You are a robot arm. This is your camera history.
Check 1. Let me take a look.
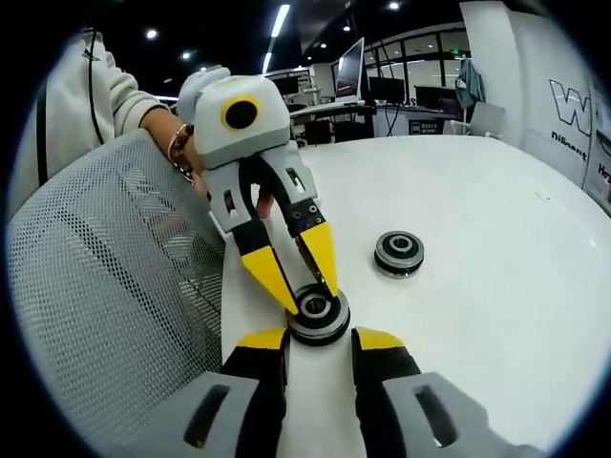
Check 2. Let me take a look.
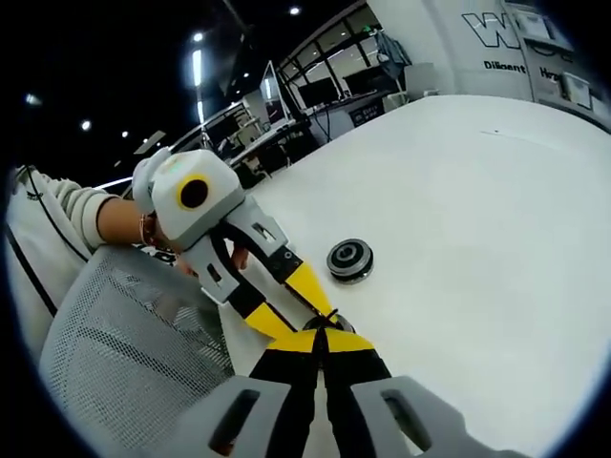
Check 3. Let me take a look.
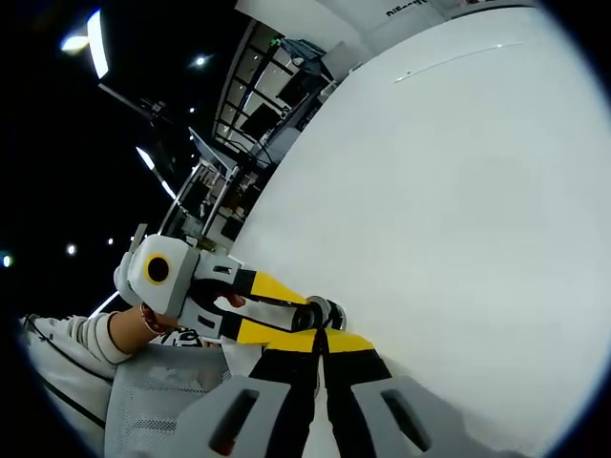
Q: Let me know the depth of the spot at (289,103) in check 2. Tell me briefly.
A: I'd estimate 63 cm.
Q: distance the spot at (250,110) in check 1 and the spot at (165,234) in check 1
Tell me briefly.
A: I'd say 15 cm.
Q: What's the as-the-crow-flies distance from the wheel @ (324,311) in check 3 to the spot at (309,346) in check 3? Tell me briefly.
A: Straight line: 5 cm.
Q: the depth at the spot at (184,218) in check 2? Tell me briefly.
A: It's about 13 cm away.
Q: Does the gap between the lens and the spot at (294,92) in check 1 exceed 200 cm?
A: Yes.
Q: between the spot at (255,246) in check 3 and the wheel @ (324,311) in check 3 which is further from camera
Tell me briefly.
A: It would be the spot at (255,246) in check 3.
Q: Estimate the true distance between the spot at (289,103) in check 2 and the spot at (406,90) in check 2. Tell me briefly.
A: I'd say 197 cm.
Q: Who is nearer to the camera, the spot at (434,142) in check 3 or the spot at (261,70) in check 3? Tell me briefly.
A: Going with the spot at (434,142) in check 3.
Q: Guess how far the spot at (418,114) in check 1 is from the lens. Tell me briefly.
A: Close to 159 cm.
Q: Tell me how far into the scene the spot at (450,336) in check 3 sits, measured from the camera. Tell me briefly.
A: That's 8 cm.
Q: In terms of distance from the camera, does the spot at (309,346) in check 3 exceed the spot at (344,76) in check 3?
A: No.
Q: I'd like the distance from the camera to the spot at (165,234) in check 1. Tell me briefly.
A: Roughly 17 cm from the viewpoint.
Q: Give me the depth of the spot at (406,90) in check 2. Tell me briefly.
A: I'd say 172 cm.
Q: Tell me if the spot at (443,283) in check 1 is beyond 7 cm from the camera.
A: Yes.
